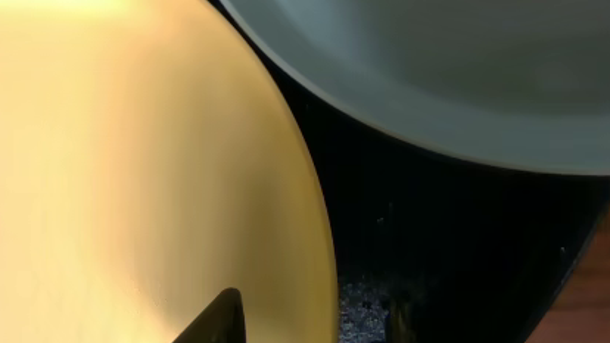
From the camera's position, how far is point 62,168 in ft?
0.403

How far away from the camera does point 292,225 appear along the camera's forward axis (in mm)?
103

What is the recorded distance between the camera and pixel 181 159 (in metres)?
0.116

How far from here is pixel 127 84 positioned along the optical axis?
119 mm

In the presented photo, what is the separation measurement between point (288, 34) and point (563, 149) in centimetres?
6.6

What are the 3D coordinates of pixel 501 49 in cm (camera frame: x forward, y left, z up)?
(11.4, -4.8, 3.0)

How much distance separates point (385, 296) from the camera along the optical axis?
127 mm

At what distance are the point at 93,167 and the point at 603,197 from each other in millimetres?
122

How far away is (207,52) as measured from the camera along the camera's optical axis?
0.108 m

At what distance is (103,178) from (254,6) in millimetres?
57

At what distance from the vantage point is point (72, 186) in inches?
4.83

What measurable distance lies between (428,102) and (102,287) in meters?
0.092

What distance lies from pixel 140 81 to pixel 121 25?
0.57 inches

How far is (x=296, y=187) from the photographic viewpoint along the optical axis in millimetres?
102

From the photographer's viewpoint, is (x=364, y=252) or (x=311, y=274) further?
(x=364, y=252)

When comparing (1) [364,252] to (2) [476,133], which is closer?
(2) [476,133]

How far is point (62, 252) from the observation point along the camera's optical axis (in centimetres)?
12.3

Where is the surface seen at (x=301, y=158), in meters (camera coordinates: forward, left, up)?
(0.100, 0.001, 0.003)

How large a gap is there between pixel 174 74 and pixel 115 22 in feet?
0.069

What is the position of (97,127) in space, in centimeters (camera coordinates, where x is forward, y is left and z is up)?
(12.1, 5.3, 1.1)
